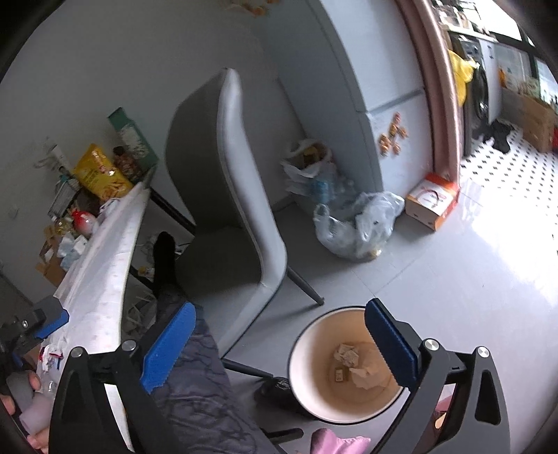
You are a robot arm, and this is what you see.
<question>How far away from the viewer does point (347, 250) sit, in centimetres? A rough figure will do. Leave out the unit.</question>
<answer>90</answer>
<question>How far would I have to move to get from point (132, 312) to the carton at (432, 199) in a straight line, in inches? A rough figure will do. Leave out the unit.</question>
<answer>77</answer>
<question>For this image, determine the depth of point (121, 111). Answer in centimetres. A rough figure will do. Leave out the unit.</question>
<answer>63</answer>
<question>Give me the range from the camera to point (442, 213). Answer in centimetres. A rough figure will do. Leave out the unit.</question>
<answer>74</answer>
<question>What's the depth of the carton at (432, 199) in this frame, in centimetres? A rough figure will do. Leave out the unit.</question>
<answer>80</answer>
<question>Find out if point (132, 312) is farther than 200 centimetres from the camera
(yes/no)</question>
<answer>No.</answer>
